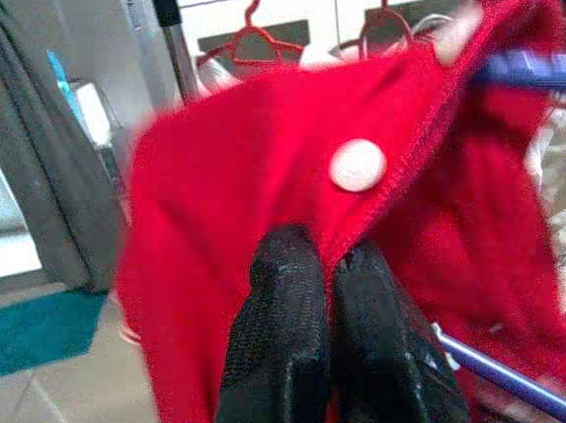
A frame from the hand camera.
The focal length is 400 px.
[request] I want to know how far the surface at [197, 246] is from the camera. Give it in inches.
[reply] 5.1 in, roughly.
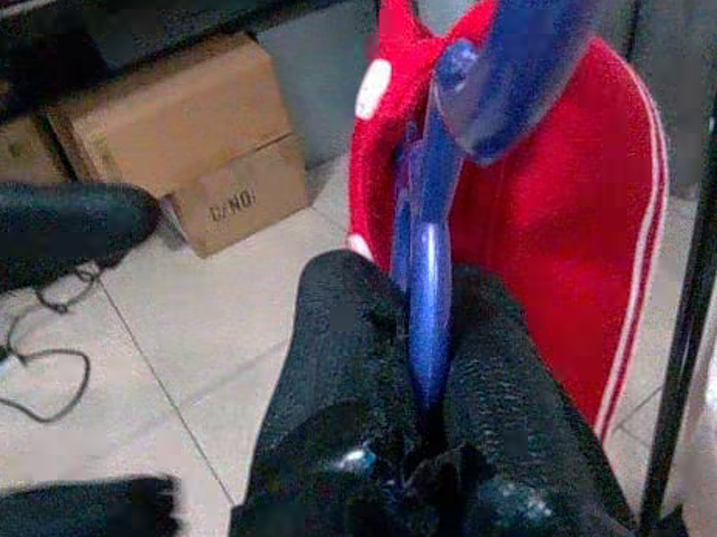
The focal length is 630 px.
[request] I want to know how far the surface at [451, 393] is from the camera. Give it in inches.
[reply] 2.6 in, roughly.
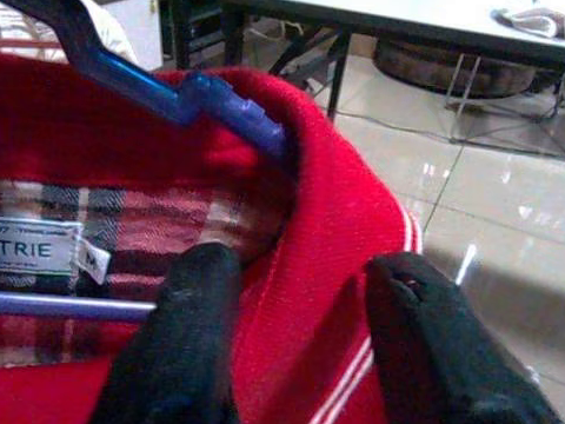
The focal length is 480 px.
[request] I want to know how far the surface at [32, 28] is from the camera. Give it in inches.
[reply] 17.9 in, roughly.
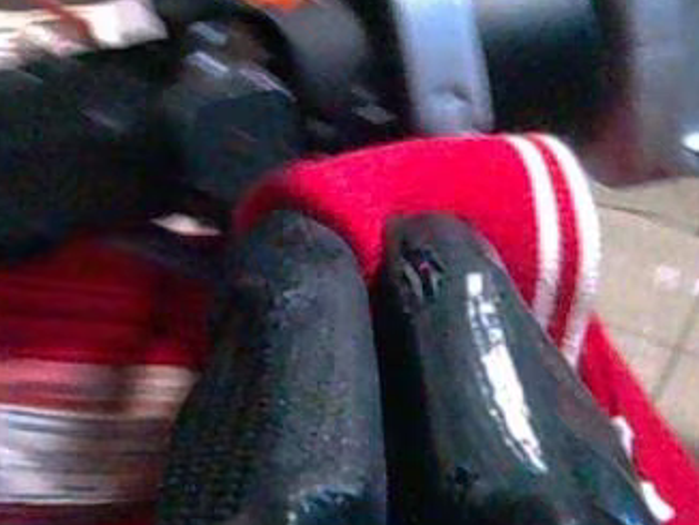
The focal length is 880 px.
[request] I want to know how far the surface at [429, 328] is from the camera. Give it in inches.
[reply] 2.8 in, roughly.
